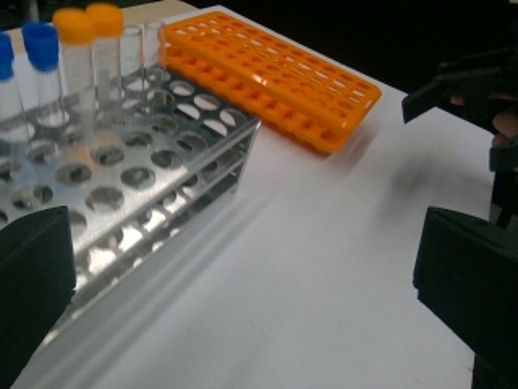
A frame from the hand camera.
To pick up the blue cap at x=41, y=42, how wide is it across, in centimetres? The blue cap at x=41, y=42: about 1.5 centimetres.
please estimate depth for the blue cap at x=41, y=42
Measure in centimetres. Somewhere near 16.8 centimetres.
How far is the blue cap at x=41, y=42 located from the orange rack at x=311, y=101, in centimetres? I get 26.4 centimetres.
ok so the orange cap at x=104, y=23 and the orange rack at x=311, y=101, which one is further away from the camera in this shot Farther: the orange rack
